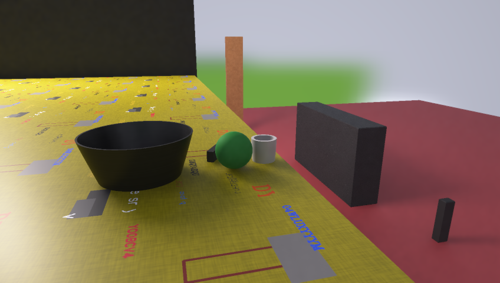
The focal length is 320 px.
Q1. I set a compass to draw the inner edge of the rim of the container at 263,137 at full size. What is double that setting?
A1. around 1.0 inches

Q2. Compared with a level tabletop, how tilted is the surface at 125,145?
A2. around 72°

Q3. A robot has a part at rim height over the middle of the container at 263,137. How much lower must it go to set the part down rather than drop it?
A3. around 0.9 inches

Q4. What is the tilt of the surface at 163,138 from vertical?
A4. around 18°

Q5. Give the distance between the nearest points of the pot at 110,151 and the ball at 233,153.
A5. around 1.1 inches

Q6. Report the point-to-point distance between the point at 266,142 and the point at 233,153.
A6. around 2.0 inches

